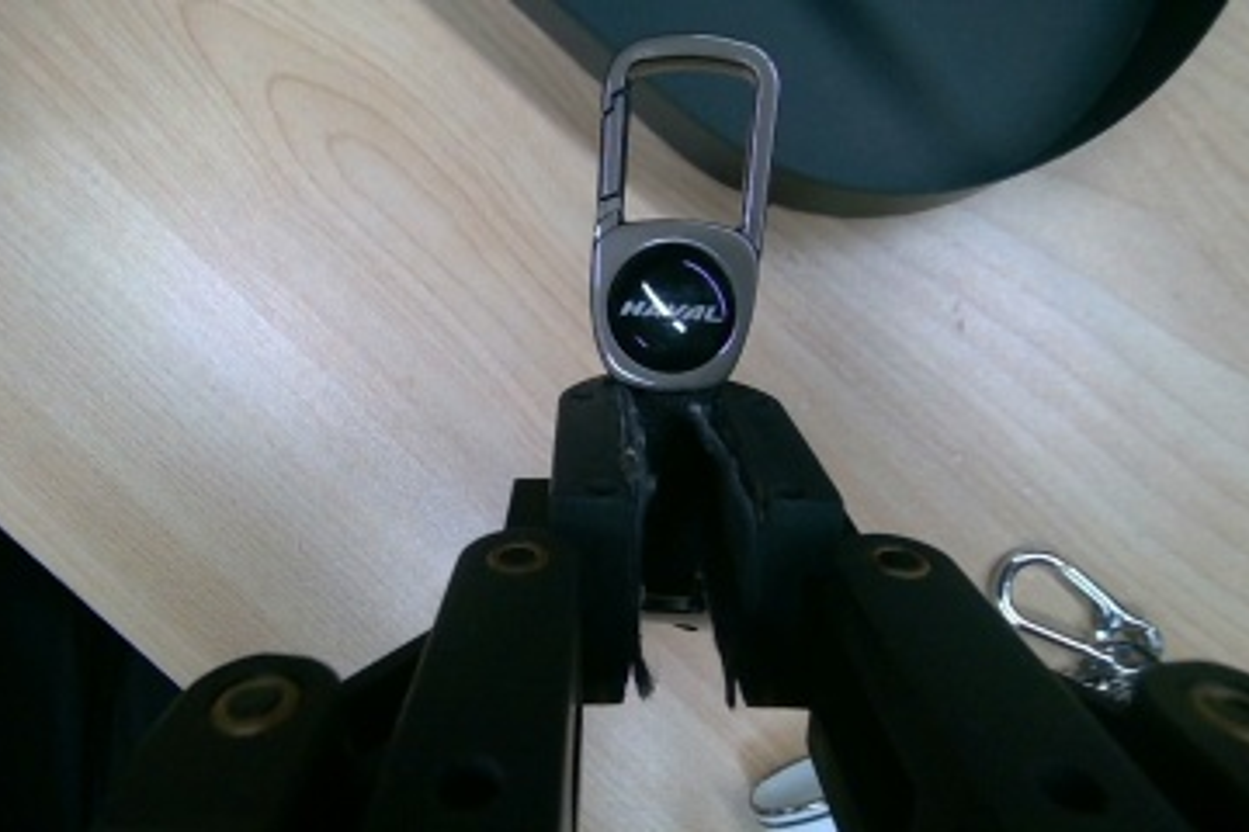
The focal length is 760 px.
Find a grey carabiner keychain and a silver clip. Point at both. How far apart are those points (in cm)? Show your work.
Grey carabiner keychain: pixel (671, 286), depth ≈ 8.2 cm
Silver clip: pixel (1122, 650), depth ≈ 19.5 cm
Difference across the image ≈ 14.9 cm
Depth difference = 19.5 - 8.2 = 11.3 cm
Straight-line distance = sqrt(difference across the image^2 + depth difference^2) = sqrt(14.9^2 + 11.3^2) = 18.7 cm
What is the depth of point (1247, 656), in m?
0.200
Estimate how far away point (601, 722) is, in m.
0.203
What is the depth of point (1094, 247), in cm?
19.3
